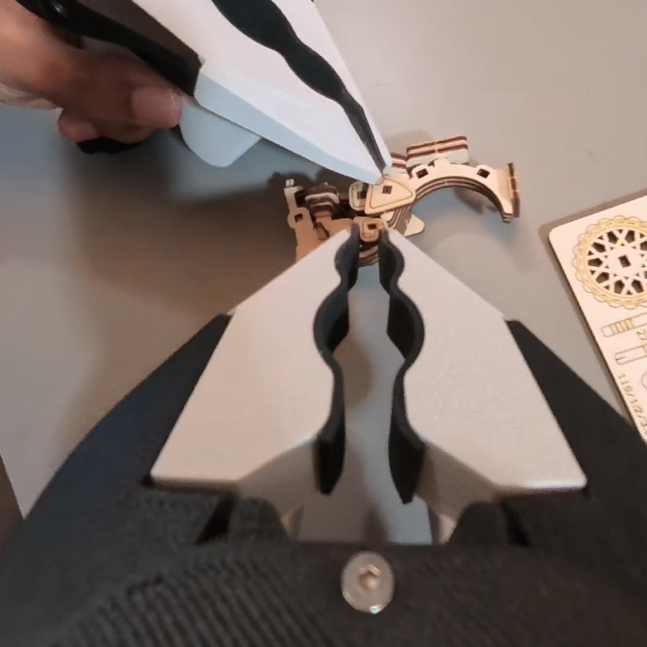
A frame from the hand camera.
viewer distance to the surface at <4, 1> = 0.150 m.
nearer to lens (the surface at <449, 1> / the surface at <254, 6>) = The surface at <254, 6>.
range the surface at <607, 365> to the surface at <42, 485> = 0.226 m.
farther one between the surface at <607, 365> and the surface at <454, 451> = The surface at <607, 365>.
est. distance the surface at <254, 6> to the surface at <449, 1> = 0.102 m.
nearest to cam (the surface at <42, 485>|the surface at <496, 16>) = The surface at <496, 16>.
